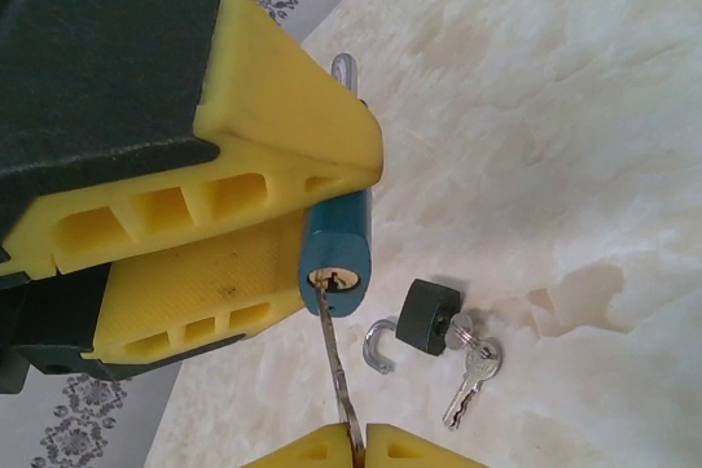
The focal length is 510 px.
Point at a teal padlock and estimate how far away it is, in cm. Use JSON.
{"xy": [336, 240], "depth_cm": 9.4}
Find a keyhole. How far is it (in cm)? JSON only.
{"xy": [330, 283], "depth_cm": 11.0}
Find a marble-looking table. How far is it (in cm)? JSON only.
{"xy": [609, 138], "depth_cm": 20.4}
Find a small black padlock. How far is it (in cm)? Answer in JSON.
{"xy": [429, 316], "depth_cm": 23.2}
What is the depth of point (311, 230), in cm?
9.4
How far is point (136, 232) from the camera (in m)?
0.082
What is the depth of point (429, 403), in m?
0.230
